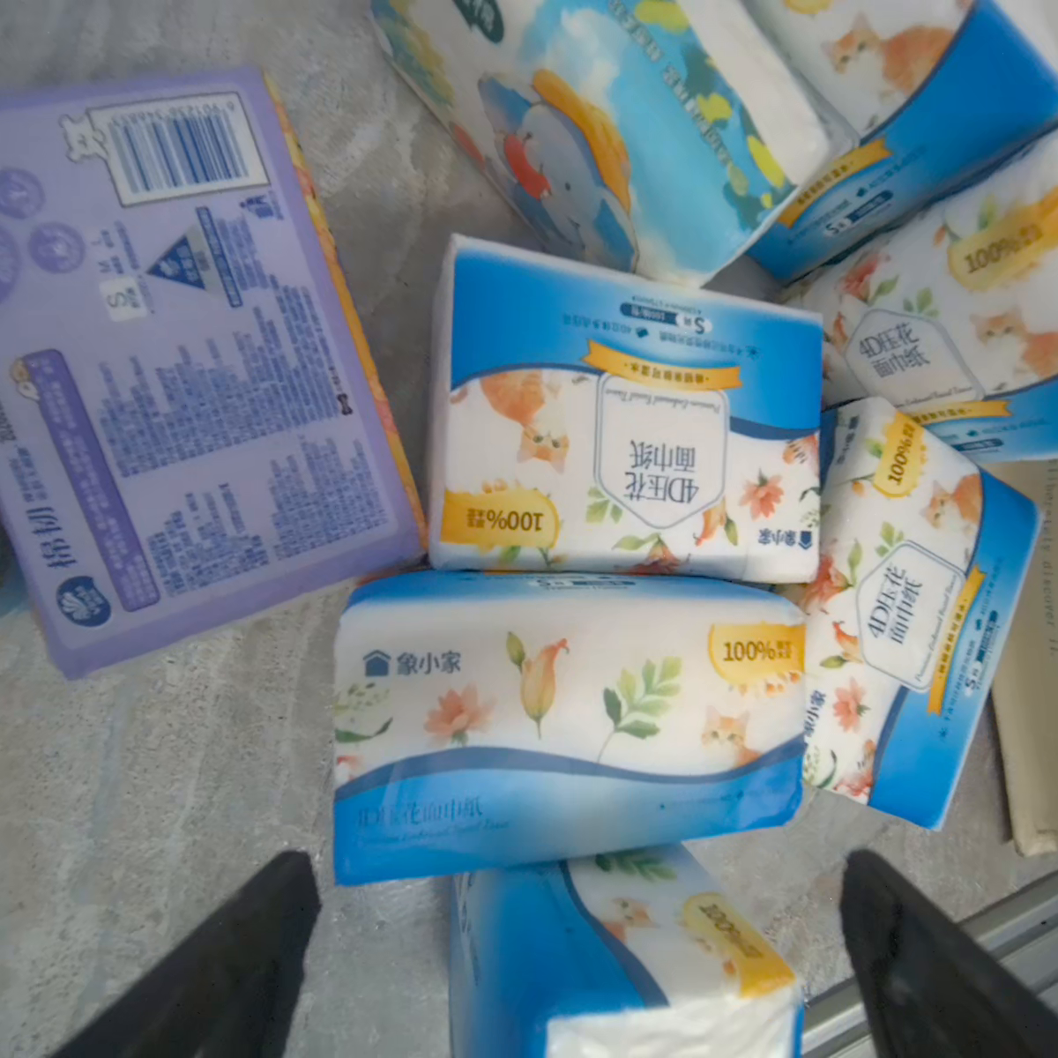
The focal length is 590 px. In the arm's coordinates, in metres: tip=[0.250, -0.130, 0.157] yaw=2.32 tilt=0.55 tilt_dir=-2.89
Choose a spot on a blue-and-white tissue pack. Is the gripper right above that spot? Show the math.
Blue-and-white tissue pack: pixel (566, 714)
Where the gripper would land: (518, 755)
Gap right in the picture ≈ 0.012 m
Gap up in the picture ≈ 0.009 m
Picture right, in the arm's axes = (cos(yaw), sin(yaw)) = (cos(2.32), sin(2.32)) = (-0.681, 0.732)
Picture up, in the arm's axes = (-sin(yaw), cos(yaw)) = (-0.732, -0.681)
Move = gap right × picture right + gap up × picture up = 0.012 × (-0.681, 0.732) + 0.009 × (-0.732, -0.681) = (-0.015, 0.003) m
Target = tip + move = (0.250, -0.130) + (-0.015, 0.003) = (0.235, -0.127) m
Distance to move = √((-0.015)² + 0.003²) = 0.015 m
Lined up (within 0.02 m)? 0.015 < 0.02, so yes
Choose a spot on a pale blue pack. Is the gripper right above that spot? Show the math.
Pale blue pack: pixel (948, 78)
Where the gripper would land: (518, 755)
Gap right in the picture ≈ 0.114 m
Gap up in the picture ≈ 0.166 m
Picture right, in the arm's axes = (cos(yaw), sin(yaw)) = (cos(2.32), sin(2.32)) = (-0.681, 0.732)
Picture up, in the arm's axes = (-sin(yaw), cos(yaw)) = (-0.732, -0.681)
Move = gap right × picture right + gap up × picture up = 0.114 × (-0.681, 0.732) + 0.166 × (-0.732, -0.681) = (-0.199, -0.030) m
Target = tip + move = (0.250, -0.130) + (-0.199, -0.030) = (0.051, -0.160) m
Distance to move = √((-0.199)² + (-0.030)²) = 0.201 m
Lined up (within 0.02 m)? 0.201 ≥ 0.02, so no
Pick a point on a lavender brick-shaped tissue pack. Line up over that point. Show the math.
Lavender brick-shaped tissue pack: pixel (101, 222)
Where the gripper would land: (518, 755)
Gap right in the picture ≈ -0.100 m
Gap up in the picture ≈ 0.127 m
Picture right, in the arm's axes = (cos(yaw), sin(yaw)) = (cos(2.32), sin(2.32)) = (-0.681, 0.732)
Picture up, in the arm's axes = (-sin(yaw), cos(yaw)) = (-0.732, -0.681)
Move = gap right × picture right + gap up × picture up = -0.100 × (-0.681, 0.732) + 0.127 × (-0.732, -0.681) = (-0.025, -0.160) m
Target = tip + move = (0.250, -0.130) + (-0.025, -0.160) = (0.225, -0.290) m
Distance to move = √((-0.025)² + (-0.160)²) = 0.162 m
Lined up before moving (within 0.02 m)? 0.162 ≥ 0.02, so no
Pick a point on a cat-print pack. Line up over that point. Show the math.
Cat-print pack: pixel (624, 398)
Where the gripper would land: (518, 755)
Gap right in the picture ≈ 0.036 m
Gap up in the picture ≈ 0.090 m
Picture right, in the arm's axes = (cos(yaw), sin(yaw)) = (cos(2.32), sin(2.32)) = (-0.681, 0.732)
Picture up, in the arm's axes = (-sin(yaw), cos(yaw)) = (-0.732, -0.681)
Move = gap right × picture right + gap up × picture up = 0.036 × (-0.681, 0.732) + 0.090 × (-0.732, -0.681) = (-0.090, -0.035) m
Target = tip + move = (0.250, -0.130) + (-0.090, -0.035) = (0.160, -0.165) m
Distance to move = √((-0.090)² + (-0.035)²) = 0.097 m
Lined up before moving (within 0.02 m)? 0.097 ≥ 0.02, so no
